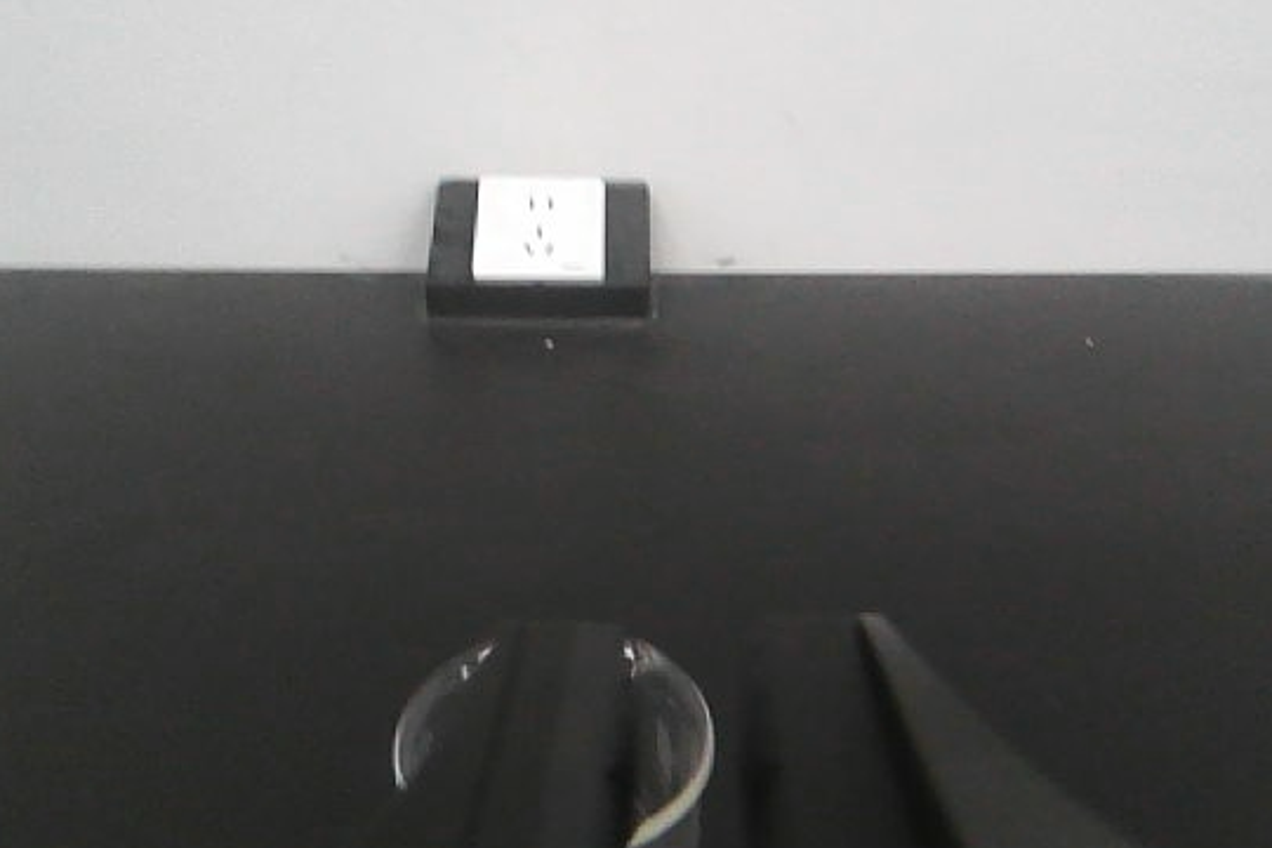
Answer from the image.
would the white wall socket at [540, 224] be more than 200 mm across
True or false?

false

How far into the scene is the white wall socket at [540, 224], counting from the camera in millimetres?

780

